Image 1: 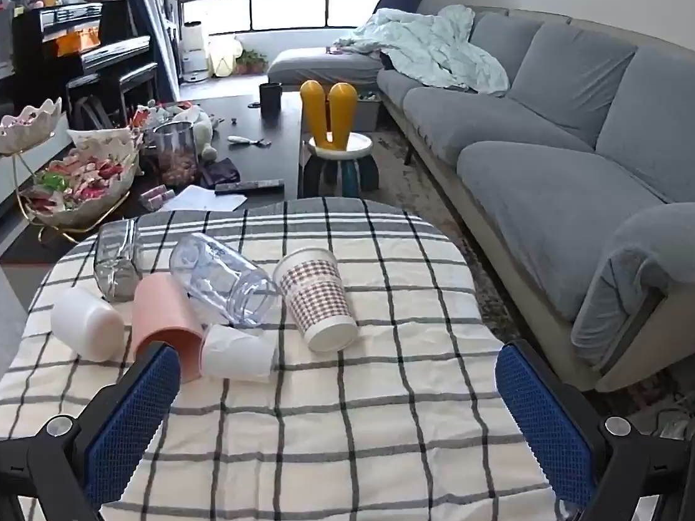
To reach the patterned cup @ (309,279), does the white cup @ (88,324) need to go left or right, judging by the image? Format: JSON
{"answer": "right"}
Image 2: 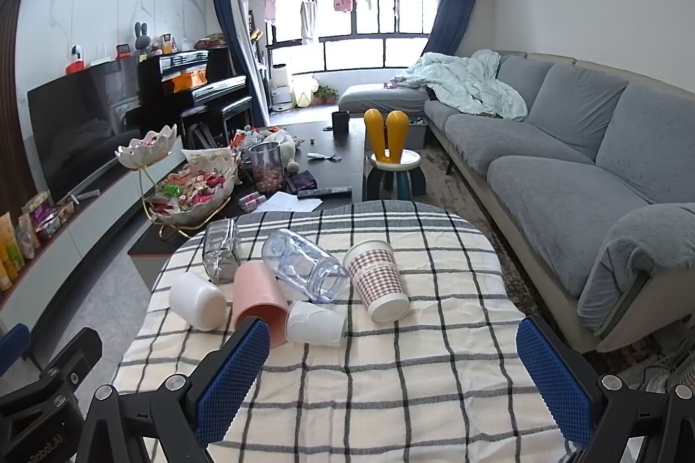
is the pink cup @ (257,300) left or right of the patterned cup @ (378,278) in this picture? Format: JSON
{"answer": "left"}
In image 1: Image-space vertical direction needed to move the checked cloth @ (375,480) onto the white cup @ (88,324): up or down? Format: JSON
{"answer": "up"}
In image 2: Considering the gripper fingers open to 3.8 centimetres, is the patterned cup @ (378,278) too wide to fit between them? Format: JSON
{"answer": true}
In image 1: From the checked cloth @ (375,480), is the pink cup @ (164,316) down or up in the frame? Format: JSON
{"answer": "up"}
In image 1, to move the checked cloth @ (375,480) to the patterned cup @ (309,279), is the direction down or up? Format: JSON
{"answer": "up"}
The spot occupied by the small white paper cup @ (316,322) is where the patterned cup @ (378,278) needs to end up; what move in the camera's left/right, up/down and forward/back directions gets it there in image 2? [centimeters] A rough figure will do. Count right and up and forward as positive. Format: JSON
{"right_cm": -7, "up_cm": -5, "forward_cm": -4}
